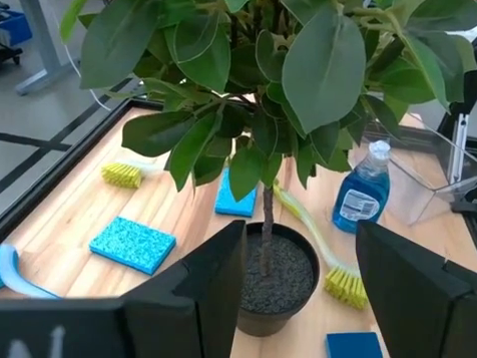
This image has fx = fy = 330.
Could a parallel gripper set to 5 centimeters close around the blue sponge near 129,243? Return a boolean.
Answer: False
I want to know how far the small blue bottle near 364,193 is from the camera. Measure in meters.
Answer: Seen from the camera, the small blue bottle near 364,193 lies at a depth of 0.484 meters.
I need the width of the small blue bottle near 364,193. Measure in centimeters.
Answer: The true width of the small blue bottle near 364,193 is 6.6 centimeters.
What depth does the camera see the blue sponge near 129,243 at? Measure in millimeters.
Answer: The depth of the blue sponge near 129,243 is 463 millimeters.
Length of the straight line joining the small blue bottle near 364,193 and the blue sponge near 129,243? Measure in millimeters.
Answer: As the crow flies, the small blue bottle near 364,193 to the blue sponge near 129,243 is 349 millimeters.
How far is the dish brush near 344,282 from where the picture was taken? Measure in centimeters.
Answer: The dish brush near 344,282 is at a depth of 43.3 centimeters.
